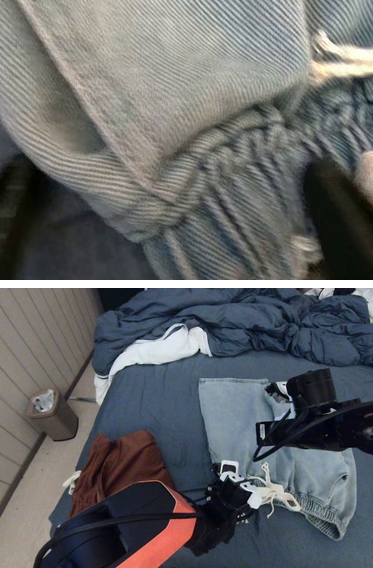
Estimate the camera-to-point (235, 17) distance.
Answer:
Approx. 11.4 centimetres.
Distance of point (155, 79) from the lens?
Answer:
Approx. 10.7 centimetres.
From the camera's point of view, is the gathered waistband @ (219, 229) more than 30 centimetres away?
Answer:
Nope.
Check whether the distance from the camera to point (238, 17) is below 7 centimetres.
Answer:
Nope.
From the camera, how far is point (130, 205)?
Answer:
Approx. 10.2 centimetres.
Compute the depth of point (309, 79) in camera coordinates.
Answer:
Approx. 11.7 centimetres.
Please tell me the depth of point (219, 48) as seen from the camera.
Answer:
Approx. 11.3 centimetres.
